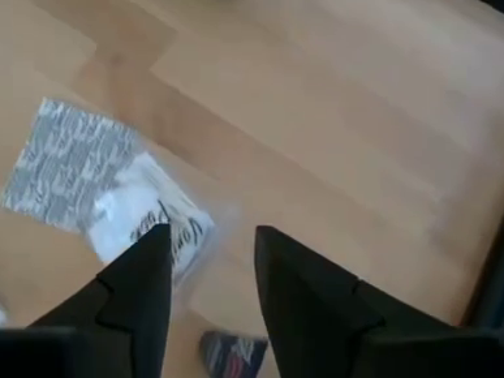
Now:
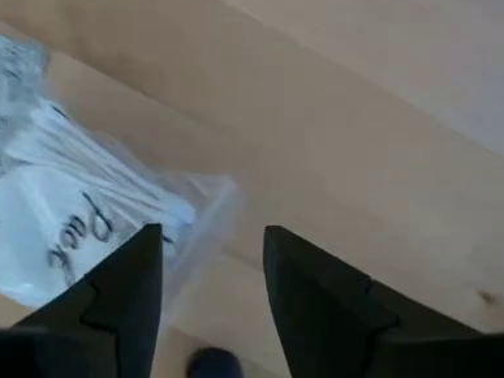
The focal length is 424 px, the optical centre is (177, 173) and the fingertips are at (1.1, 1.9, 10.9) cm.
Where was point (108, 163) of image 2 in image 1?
[172, 187]
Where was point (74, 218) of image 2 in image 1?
[150, 213]
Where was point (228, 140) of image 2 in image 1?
[232, 188]
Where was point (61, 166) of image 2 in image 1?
[147, 184]
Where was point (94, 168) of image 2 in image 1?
[164, 188]
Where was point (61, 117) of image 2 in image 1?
[152, 159]
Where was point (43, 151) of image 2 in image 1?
[137, 177]
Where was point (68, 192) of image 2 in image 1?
[149, 199]
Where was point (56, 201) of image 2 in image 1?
[140, 204]
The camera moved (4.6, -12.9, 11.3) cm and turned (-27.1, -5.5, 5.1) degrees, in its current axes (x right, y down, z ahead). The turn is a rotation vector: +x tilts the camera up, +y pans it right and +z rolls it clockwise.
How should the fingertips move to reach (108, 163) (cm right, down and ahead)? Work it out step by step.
Same point in image 1: (172, 187)
Lens distortion: small
With the camera's turn undone = (172, 187) rotated by (27.1, 5.5, -5.1) degrees = (207, -28)
Parallax in y = -28 - 163 = -191 px
Pixels from centre = -28 - 173 = -201 px
Depth = (focal length × move down - pixels from centre × move ahead) / parallax = (424 × (-12.9) - (-201) × 11.3) / (-191) = (-5469.6 - (-2271.3)) / (-191) = -3198.3 / (-191) = 16.7 cm
Right of the camera = (x - centre x) × depth / focal length = (108 - 177) × 16.7 / 424 = -2.7 cm
Down from the camera = (y - centre y) × depth / focal length = (163 - 173) × 16.7 / 424 = -0.4 cm
From the fingertips = (right, down, depth) - fingertips = (-2.7, -0.4, 16.7) - (1.1, 1.9, 10.9) = (-3.8, -2.3, 5.8) cm
Between the fingers? no
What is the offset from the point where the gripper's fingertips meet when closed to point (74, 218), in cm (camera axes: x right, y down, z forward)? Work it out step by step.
Same point in image 1: (150, 213)
Lens distortion: small
With the camera's turn undone = (150, 213) rotated by (27.1, 5.5, -5.1) degrees = (185, 5)
Parallax in y = 5 - 218 = -213 px
Pixels from centre = 5 - 173 = -168 px
Depth = (focal length × move down - pixels from centre × move ahead) / parallax = (424 × (-12.9) - (-168) × 11.3) / (-213) = (-5469.6 - (-1898.4)) / (-213) = -3571.2 / (-213) = 16.8 cm
Right of the camera = (x - centre x) × depth / focal length = (74 - 177) × 16.8 / 424 = -4.1 cm
Down from the camera = (y - centre y) × depth / focal length = (218 - 173) × 16.8 / 424 = 1.8 cm
From the fingertips = (right, down, depth) - fingertips = (-4.1, 1.8, 16.8) - (1.1, 1.9, 10.9) = (-5.2, -0.1, 5.9) cm
Between the fingers? no
